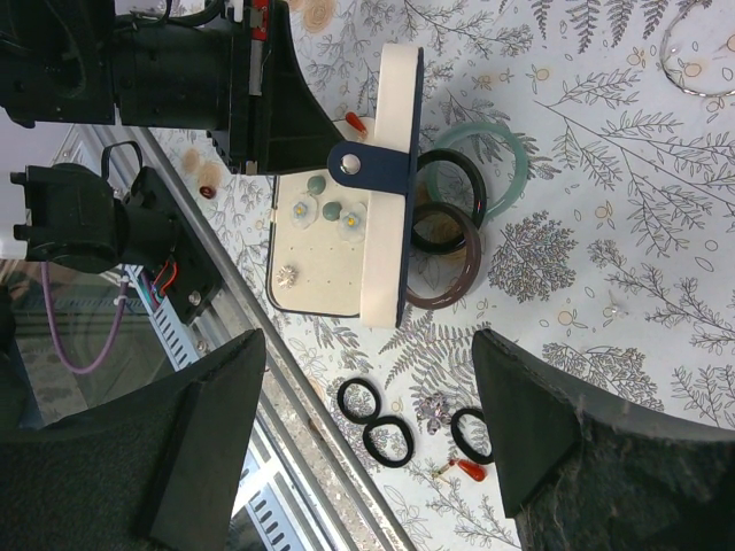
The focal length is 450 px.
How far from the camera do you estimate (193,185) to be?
497 millimetres

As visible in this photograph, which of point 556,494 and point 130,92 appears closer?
point 556,494

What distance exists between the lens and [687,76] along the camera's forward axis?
269mm

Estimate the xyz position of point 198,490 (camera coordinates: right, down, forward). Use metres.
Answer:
(-0.036, 0.043, 0.092)

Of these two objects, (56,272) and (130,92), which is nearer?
(130,92)

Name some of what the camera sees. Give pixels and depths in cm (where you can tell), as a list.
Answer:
- clear hoop (668,62)
- table (644,287): 27.3 cm

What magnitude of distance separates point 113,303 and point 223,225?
210mm

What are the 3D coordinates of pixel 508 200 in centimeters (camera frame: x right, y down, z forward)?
(9.6, -5.7, 31.6)

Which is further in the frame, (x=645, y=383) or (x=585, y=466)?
(x=645, y=383)

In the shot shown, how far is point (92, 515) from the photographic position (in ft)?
0.201

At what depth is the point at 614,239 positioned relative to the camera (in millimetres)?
283

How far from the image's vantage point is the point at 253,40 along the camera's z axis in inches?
9.17

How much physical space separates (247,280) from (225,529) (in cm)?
35.2

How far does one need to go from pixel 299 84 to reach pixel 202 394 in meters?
0.226

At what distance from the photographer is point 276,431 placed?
41.3 centimetres

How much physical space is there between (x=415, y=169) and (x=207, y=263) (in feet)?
0.978

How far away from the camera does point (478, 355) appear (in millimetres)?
144

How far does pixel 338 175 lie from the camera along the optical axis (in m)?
0.218
